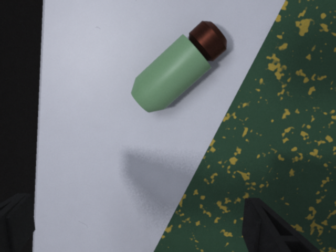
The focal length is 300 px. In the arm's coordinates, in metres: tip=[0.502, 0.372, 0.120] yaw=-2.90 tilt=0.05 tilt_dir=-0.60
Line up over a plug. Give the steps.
Plug: pixel (178, 67)
Spot straight below the gripper: (154, 151)
Offset right in the image ≈ 0.013 m
Offset up in the image ≈ 0.049 m
Image right, in the arm's axes = (cos(yaw), sin(yaw)) = (cos(-2.90), sin(-2.90)) = (-0.971, -0.239)
Image up, in the arm's axes = (-sin(yaw), cos(yaw)) = (0.239, -0.971)
Move = offset right × image right + offset up × image up = 0.013 × (-0.971, -0.239) + 0.049 × (0.239, -0.971) = (-0.001, -0.051) m
New position = tip + move = (0.502, 0.372) + (-0.001, -0.051) = (0.501, 0.321) m
Length of the move = √((-0.001)² + (-0.051)²) = 0.051 m
Lined up before moving (within 0.02 m)? 0.051 ≥ 0.02, so no
